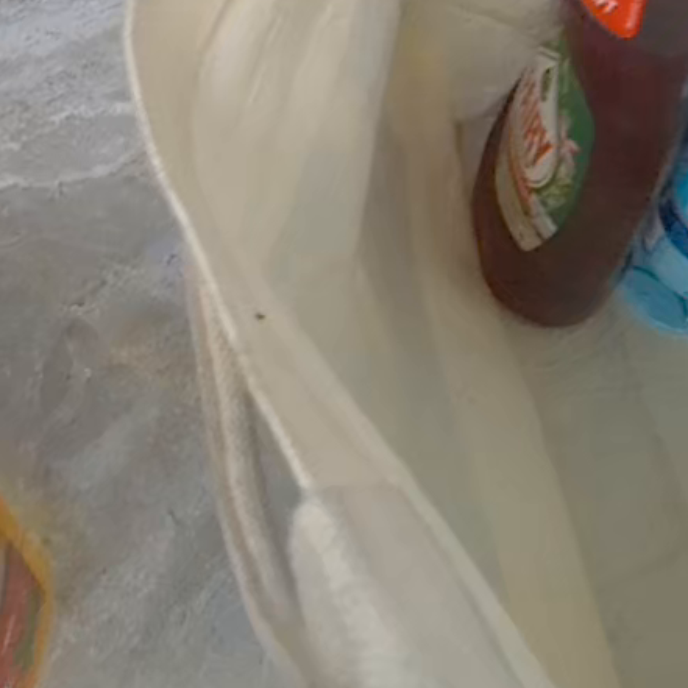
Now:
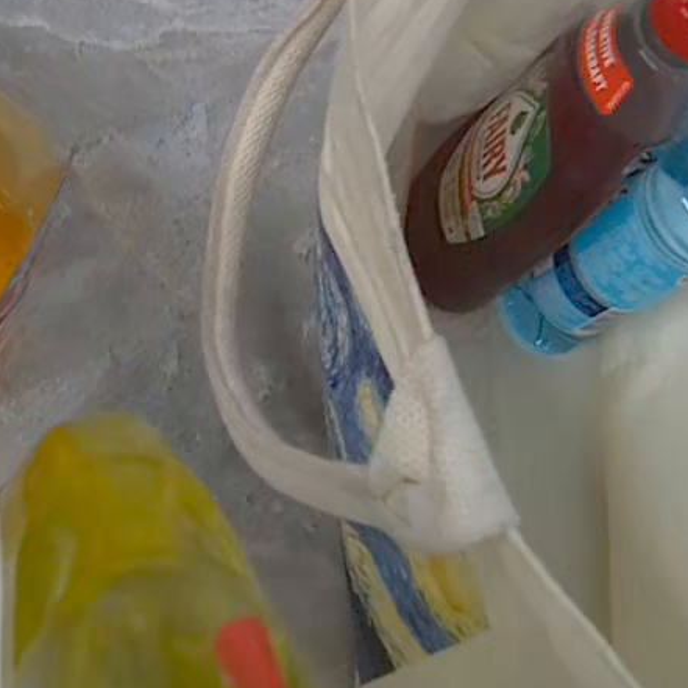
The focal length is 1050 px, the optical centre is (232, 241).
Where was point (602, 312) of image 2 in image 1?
out of view
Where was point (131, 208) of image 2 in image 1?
[158, 344]
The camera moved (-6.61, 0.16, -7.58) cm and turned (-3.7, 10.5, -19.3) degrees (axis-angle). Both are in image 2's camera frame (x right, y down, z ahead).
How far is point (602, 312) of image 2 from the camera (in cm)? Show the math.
Match in image 1: out of view, so can't triangulate
Estimated depth ≈ 48.0 cm
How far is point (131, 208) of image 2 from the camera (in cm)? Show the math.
Match in image 1: (158, 344)
Lens distortion: small
Corrected for the turn = (158, 344) rotated by (3.7, -10.5, 19.3) degrees = (-56, 215)
Parallax in x = -56 - 131 = -187 px
Pixels from centre = -56 - 232 = -288 px
Depth = (focal length × move right - pixels from centre × move ahead) / parallax = (1050 × (-6.61) - (-288) × (-7.58)) / (-187) = (-6940.5 - 2183.04) / (-187) = -9123.54 / (-187) = 48.8 cm
